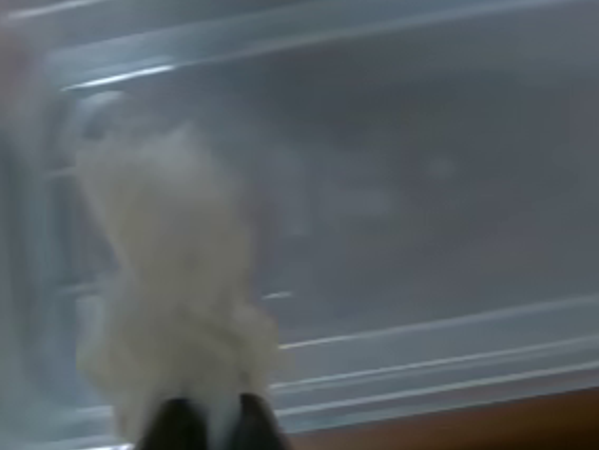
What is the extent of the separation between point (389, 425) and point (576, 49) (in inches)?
6.28

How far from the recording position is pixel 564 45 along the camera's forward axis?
0.276m

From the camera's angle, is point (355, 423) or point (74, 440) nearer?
point (74, 440)

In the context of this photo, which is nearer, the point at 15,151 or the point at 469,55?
the point at 15,151

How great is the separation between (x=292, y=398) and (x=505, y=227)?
0.102 metres

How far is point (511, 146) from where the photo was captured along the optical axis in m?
0.272

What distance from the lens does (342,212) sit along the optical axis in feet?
0.857

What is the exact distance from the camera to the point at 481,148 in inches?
10.66

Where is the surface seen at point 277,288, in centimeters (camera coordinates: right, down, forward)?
(-0.9, 2.3, 25.6)

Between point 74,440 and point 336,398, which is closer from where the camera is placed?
point 74,440

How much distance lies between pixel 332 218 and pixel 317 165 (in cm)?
2.1

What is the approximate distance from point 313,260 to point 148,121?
0.082 m

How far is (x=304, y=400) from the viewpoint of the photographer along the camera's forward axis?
0.854 feet

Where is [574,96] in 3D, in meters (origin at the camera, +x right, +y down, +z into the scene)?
(0.103, -0.049, 0.275)

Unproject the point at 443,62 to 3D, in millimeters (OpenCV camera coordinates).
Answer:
(55, -63, 271)

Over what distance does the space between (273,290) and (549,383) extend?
0.352ft

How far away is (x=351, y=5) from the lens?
0.262 metres

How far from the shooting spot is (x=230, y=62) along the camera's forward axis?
0.266m

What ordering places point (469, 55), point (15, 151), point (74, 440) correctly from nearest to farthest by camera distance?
point (74, 440) < point (15, 151) < point (469, 55)

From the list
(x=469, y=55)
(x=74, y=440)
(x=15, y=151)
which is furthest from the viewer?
(x=469, y=55)

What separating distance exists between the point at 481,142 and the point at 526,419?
4.09 inches

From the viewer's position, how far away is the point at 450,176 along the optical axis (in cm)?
26.9

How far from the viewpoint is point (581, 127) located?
27.4 centimetres
